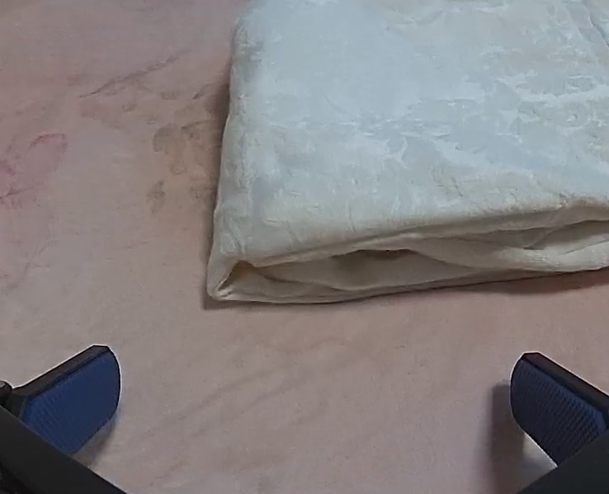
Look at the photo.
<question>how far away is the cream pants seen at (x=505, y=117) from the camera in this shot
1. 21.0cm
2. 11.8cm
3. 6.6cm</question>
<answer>1.</answer>
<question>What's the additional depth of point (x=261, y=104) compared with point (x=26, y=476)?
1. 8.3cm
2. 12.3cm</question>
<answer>2.</answer>
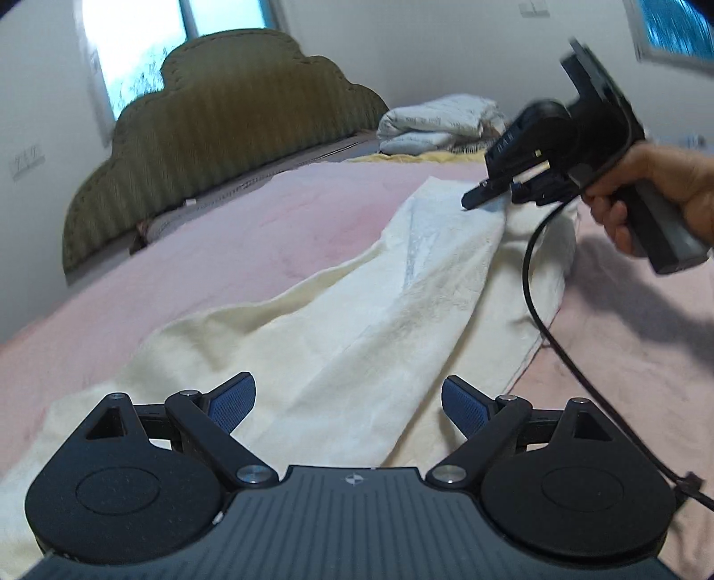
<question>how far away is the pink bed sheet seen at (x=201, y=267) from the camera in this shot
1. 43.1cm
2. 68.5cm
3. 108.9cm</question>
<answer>1.</answer>
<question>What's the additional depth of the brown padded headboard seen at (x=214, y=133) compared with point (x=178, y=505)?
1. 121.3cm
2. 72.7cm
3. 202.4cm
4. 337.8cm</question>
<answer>1.</answer>
